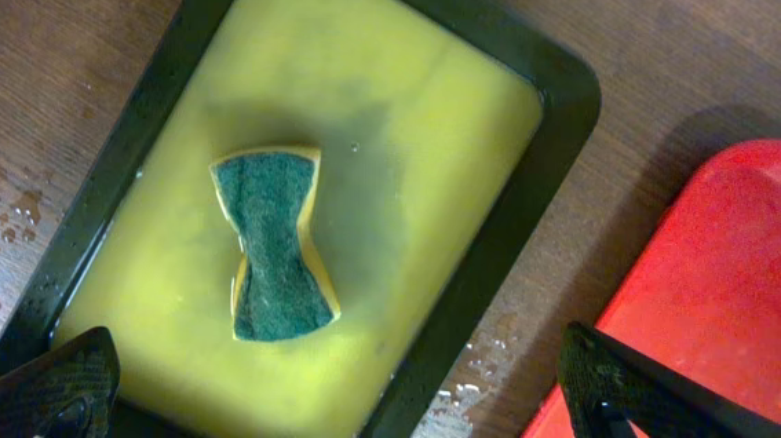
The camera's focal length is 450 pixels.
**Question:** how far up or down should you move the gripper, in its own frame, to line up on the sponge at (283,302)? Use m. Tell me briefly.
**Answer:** Move the gripper 0.070 meters down.

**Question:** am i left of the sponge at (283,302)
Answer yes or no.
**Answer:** No.

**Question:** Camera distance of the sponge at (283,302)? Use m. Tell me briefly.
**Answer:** That's 0.214 meters.

